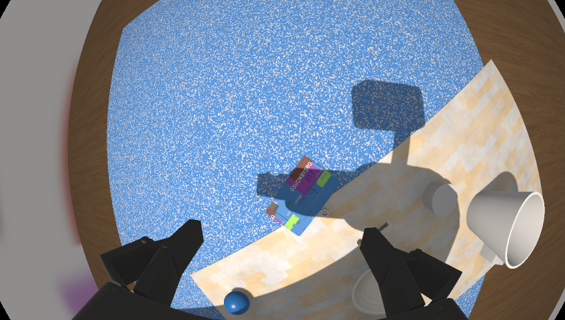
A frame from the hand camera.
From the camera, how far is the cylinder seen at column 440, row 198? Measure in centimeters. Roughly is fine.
17 centimeters
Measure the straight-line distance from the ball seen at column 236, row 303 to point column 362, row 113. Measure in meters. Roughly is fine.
0.30 meters
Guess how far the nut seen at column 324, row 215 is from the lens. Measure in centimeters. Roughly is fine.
22 centimeters
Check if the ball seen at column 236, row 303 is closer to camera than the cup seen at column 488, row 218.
no
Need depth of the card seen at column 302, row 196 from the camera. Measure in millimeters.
229 millimeters
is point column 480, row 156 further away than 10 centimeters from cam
yes
